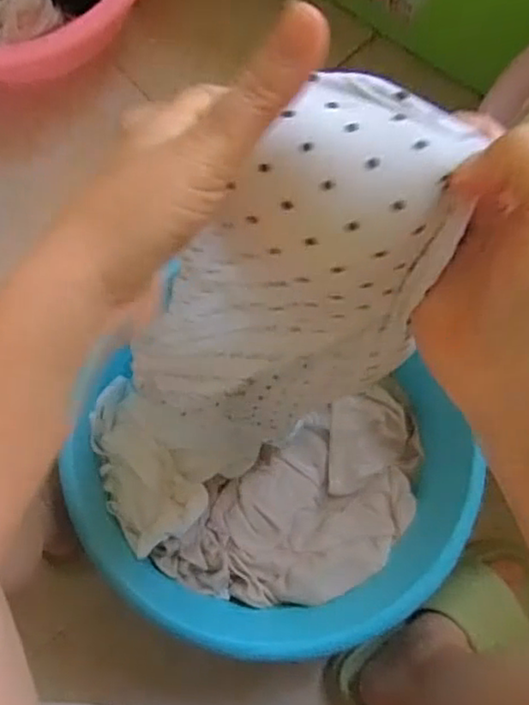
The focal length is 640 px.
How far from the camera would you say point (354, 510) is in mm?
703

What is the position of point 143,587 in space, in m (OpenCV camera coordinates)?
(-0.117, 0.228, 0.584)

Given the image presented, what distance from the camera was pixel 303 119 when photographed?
0.872 ft

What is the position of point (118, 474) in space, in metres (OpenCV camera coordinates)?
(-0.153, 0.129, 0.642)

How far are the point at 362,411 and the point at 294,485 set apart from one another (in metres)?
0.112

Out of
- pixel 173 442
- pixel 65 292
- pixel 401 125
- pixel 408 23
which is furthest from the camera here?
pixel 408 23

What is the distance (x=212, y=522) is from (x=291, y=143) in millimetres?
489

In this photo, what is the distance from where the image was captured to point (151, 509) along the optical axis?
2.032 ft

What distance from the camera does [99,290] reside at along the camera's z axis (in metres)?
0.219

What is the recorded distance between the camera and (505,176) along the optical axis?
248mm

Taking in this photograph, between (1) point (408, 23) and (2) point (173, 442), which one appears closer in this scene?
(2) point (173, 442)

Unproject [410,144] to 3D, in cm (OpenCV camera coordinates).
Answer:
(5.1, -7.4, 25.8)

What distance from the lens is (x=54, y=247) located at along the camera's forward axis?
8.29 inches

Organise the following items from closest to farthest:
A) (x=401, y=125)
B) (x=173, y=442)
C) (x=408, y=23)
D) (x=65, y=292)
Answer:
(x=65, y=292) → (x=401, y=125) → (x=173, y=442) → (x=408, y=23)

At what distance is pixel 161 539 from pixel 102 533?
0.069 m

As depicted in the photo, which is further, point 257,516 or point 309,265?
point 257,516

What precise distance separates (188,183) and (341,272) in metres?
0.085

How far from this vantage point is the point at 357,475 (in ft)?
2.336

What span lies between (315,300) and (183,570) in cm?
44.8

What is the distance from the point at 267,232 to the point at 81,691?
0.643 metres

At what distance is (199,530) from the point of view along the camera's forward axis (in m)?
0.663

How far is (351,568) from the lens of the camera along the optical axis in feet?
2.165

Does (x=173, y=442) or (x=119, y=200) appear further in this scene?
(x=173, y=442)
